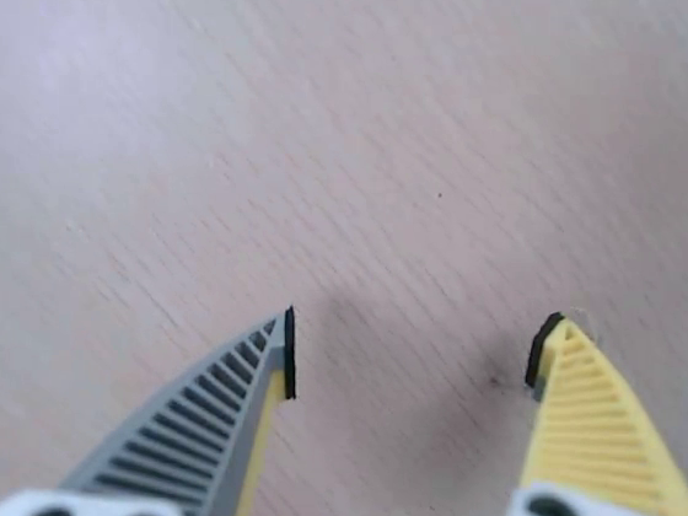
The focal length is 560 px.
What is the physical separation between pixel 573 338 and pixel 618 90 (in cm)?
5.5

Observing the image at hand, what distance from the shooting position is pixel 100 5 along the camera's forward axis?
0.379 ft

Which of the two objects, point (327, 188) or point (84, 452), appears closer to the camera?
point (327, 188)

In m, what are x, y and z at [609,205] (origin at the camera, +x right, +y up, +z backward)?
(0.060, 0.012, -0.130)

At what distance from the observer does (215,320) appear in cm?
13.7

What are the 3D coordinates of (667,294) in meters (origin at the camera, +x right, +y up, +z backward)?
(0.076, -0.008, -0.136)

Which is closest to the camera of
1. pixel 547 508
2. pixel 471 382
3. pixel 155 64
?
pixel 547 508

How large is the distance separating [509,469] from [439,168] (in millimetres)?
82

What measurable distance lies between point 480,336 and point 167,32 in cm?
10.0

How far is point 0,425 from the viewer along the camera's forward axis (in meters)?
0.14

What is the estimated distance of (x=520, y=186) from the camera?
0.13 meters

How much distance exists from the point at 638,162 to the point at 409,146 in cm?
5.1

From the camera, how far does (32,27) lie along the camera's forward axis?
11.7 cm

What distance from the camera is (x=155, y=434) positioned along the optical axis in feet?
0.29

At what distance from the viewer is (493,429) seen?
14.6 centimetres

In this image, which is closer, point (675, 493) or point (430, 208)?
point (675, 493)

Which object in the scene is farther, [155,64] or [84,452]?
[84,452]

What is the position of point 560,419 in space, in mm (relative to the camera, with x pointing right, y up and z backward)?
(36, -27, -95)

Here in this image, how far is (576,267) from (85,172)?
116mm

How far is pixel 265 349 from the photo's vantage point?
0.11 meters

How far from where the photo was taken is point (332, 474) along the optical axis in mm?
150

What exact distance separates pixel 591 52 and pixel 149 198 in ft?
0.34

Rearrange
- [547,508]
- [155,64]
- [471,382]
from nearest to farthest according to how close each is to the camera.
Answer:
1. [547,508]
2. [155,64]
3. [471,382]
